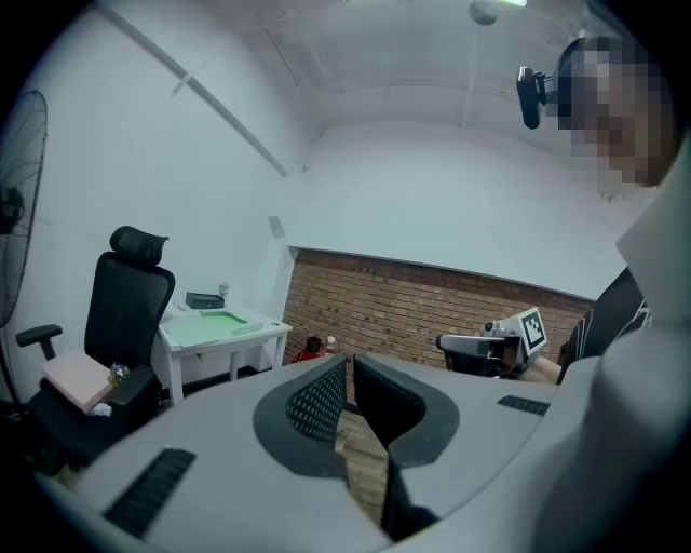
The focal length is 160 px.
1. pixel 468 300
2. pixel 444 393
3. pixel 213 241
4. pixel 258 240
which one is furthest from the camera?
pixel 258 240

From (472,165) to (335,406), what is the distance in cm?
189.2

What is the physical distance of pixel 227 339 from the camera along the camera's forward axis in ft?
2.042

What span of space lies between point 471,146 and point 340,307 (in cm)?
205.8

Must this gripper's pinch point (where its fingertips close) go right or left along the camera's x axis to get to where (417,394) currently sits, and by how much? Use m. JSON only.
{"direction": "right", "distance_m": 0.022}

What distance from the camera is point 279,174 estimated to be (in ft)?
4.644

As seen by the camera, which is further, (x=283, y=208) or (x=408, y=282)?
(x=283, y=208)

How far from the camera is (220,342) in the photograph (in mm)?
591

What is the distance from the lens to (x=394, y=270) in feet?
4.417

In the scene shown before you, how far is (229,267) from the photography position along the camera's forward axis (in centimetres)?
115.1

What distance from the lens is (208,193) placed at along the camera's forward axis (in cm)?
86.3

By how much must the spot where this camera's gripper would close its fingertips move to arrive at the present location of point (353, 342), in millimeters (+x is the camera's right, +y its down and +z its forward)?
(57, 533, 1235)

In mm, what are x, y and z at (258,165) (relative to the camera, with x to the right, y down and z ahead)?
(-766, -959, 1173)

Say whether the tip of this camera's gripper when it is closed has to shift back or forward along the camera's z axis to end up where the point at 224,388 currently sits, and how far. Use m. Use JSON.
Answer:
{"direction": "back", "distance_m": 0.052}

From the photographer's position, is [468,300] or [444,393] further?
[468,300]

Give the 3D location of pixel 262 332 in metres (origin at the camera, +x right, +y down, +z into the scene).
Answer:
(-0.486, 0.334, 0.866)

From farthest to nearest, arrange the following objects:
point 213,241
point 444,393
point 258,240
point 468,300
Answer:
point 258,240 → point 468,300 → point 213,241 → point 444,393

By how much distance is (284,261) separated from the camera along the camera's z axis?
1556 mm

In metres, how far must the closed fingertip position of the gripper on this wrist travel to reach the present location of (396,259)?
1.190

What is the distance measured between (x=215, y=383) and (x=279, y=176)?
6.736ft

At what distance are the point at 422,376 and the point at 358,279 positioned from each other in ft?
4.472

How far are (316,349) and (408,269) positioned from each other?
3.297 ft

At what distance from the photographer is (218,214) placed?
97.5 cm

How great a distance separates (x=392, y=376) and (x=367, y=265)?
1371 mm

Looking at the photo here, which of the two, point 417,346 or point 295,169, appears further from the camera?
point 295,169

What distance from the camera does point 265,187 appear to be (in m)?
1.310

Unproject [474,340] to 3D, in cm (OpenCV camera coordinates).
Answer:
(18.9, 9.7, 19.4)
